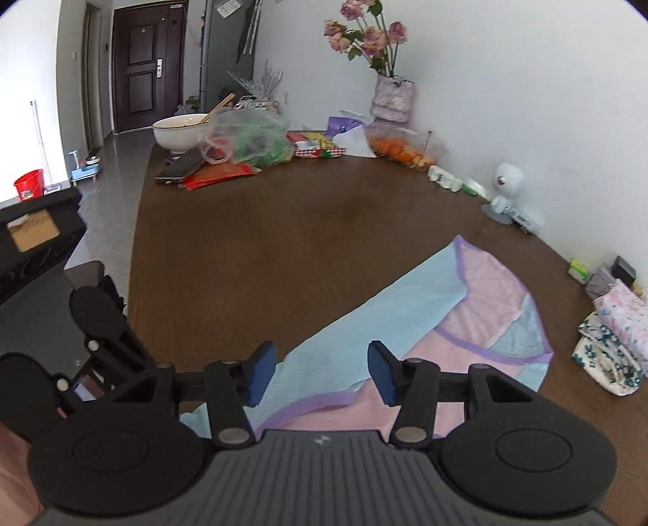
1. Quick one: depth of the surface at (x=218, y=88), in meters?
about 2.614 meters
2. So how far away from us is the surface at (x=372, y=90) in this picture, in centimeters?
about 110.1 centimeters
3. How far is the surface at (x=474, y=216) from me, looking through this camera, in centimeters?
about 60.5 centimeters
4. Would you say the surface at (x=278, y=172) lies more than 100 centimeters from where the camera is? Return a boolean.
false
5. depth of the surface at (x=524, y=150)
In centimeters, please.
about 58.1 centimeters
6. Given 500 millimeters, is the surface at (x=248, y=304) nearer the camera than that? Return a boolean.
true
